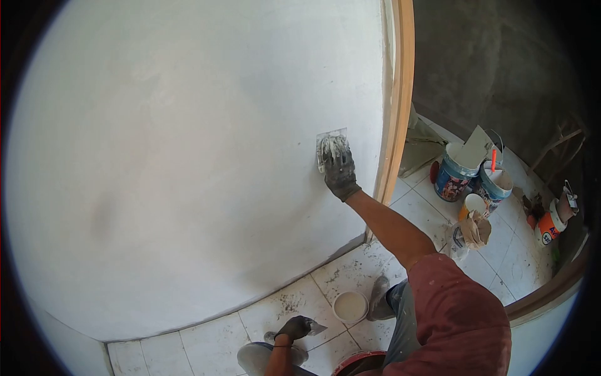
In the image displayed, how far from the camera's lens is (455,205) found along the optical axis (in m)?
1.149

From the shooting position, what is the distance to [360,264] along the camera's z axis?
1011mm

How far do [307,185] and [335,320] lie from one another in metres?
0.763

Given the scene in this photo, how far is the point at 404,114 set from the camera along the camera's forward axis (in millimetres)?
526

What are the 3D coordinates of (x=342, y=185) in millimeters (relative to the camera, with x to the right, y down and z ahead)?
(108, 0, 511)

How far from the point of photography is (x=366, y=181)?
0.708 meters

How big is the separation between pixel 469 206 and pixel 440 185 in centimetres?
30.1

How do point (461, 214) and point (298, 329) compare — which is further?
point (461, 214)

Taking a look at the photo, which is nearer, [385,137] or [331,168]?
[331,168]

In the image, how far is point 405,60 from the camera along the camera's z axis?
0.396 metres

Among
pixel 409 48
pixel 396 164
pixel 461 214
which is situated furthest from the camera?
pixel 461 214

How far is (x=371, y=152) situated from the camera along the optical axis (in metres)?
0.614

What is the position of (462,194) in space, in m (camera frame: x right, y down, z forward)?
(1.214, 0.064, 1.082)

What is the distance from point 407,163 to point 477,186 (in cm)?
67.0

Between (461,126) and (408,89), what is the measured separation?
2.271 meters

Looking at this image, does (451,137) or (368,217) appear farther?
(451,137)

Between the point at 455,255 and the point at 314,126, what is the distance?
113.9 centimetres

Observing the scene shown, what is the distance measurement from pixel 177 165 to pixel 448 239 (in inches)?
56.07

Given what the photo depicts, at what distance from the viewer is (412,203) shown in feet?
4.018

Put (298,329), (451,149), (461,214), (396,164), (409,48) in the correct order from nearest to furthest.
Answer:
1. (409,48)
2. (298,329)
3. (396,164)
4. (461,214)
5. (451,149)

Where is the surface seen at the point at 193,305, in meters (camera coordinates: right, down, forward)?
(-0.466, 0.514, 0.608)

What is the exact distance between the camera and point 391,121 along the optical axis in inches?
21.11

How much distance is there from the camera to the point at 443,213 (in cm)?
111.8
